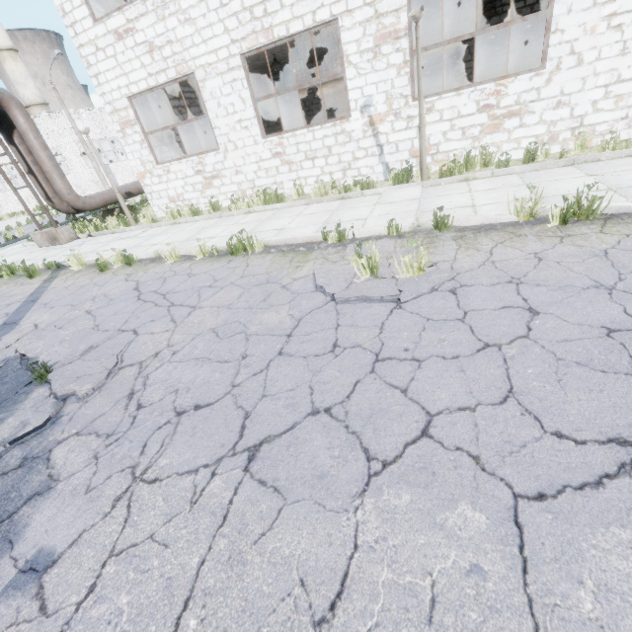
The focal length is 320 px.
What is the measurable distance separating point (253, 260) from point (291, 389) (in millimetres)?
3716

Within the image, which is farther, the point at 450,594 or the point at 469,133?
the point at 469,133

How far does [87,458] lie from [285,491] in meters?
1.83

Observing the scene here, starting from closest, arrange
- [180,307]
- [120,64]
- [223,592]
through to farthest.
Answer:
[223,592]
[180,307]
[120,64]

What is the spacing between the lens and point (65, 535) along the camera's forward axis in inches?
83.4

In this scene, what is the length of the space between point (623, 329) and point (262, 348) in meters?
3.23

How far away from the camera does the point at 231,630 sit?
1.52 metres

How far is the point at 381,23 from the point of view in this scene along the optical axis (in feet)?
24.7

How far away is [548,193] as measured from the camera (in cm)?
558

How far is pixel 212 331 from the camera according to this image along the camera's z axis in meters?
4.02

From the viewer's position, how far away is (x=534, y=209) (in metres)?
4.66

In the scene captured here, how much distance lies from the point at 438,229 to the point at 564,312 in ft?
8.38

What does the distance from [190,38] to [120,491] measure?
37.8 feet

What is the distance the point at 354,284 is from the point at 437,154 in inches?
260

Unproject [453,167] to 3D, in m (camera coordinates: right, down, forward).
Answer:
(3.30, -3.56, 7.57)

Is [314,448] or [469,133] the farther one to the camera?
[469,133]

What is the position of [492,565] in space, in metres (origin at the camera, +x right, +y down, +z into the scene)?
(0.85, 1.20, 1.52)

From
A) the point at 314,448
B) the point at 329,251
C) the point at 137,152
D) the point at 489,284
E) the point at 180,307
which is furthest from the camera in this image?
the point at 137,152

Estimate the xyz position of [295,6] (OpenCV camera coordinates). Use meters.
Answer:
(-0.50, -7.69, 7.85)

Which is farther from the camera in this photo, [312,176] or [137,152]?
[137,152]

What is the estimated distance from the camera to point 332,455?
86.2 inches

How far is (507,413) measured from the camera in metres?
2.17

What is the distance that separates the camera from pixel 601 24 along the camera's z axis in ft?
21.3
